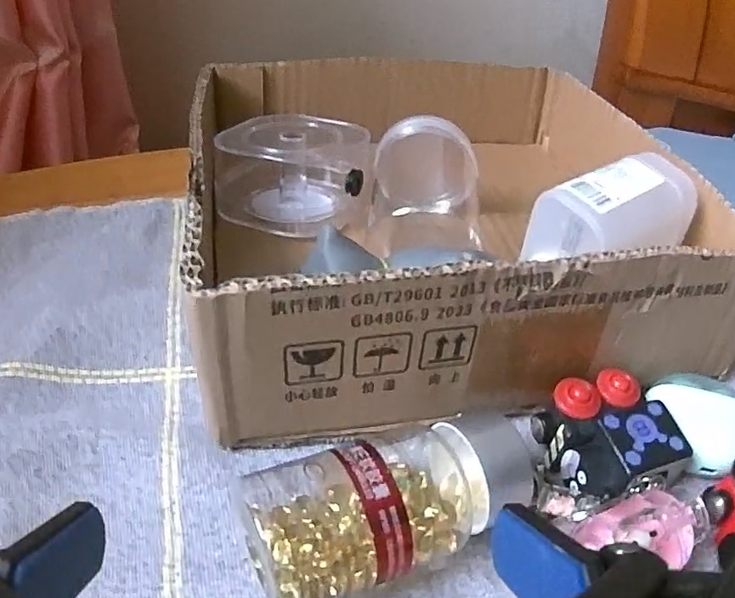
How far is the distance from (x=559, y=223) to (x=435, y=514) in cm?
13.6

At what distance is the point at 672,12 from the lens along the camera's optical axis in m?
0.723

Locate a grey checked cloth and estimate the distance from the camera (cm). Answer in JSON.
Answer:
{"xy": [8, 401], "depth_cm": 23.2}

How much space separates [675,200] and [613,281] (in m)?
0.076

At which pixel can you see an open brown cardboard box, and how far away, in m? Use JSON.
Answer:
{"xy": [476, 333], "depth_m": 0.220}

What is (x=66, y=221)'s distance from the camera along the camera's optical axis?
34.4cm

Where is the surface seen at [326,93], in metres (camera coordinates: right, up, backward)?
(-0.025, 0.136, -0.404)

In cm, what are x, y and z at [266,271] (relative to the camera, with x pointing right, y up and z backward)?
(-4.7, 1.3, -29.6)

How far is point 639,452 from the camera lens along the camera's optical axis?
0.700 ft

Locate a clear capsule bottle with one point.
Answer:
(374, 521)

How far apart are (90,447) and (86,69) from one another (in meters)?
0.575

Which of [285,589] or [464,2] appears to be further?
[464,2]

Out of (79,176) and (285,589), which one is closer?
(285,589)

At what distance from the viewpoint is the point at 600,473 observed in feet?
0.697

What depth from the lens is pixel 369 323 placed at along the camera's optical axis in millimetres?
206

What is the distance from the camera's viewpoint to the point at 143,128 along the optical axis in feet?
3.030

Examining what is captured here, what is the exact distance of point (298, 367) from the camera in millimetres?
211

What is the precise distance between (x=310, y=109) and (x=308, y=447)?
9.87 inches

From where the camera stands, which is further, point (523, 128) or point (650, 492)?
point (523, 128)

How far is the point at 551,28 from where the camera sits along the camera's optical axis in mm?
917
